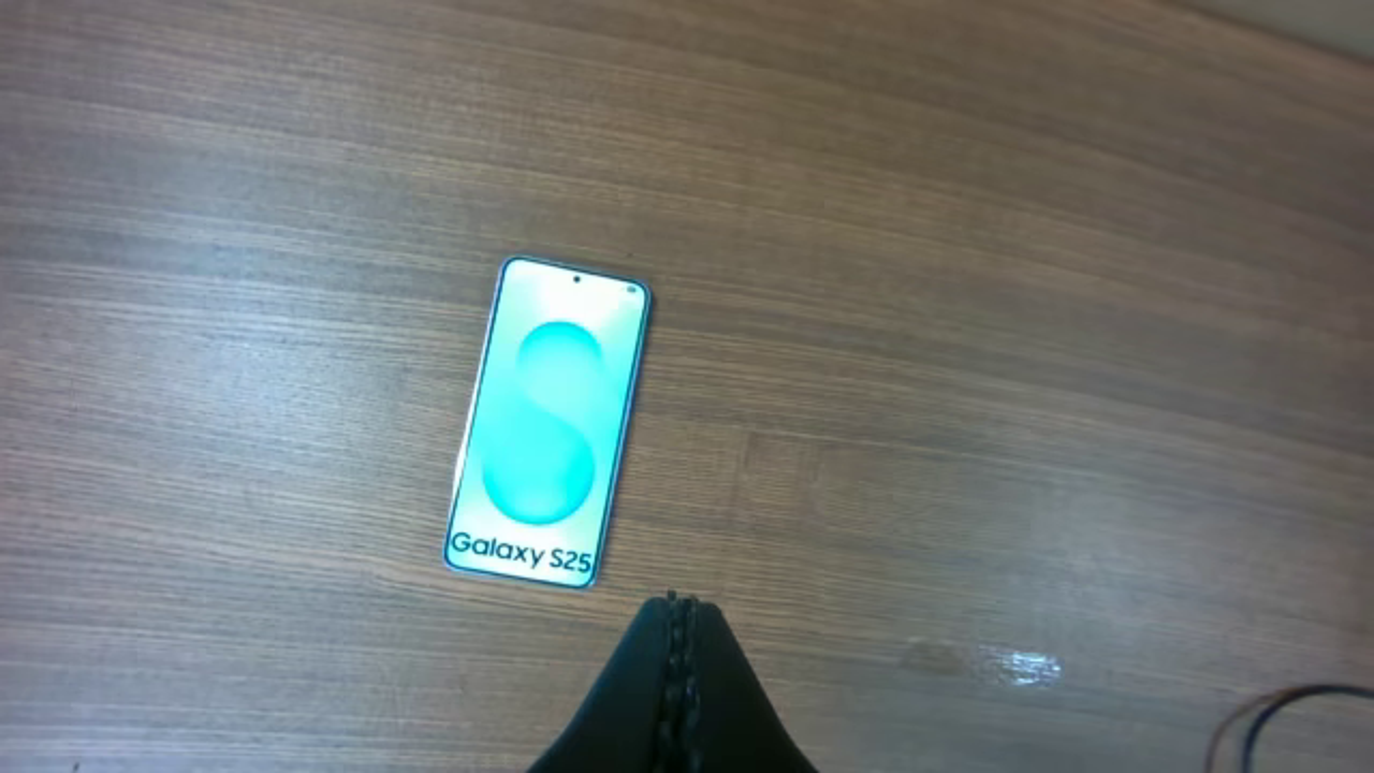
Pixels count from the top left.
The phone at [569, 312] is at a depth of 33 centimeters.
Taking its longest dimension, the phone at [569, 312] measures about 14 centimeters.
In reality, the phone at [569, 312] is 7 centimeters wide.
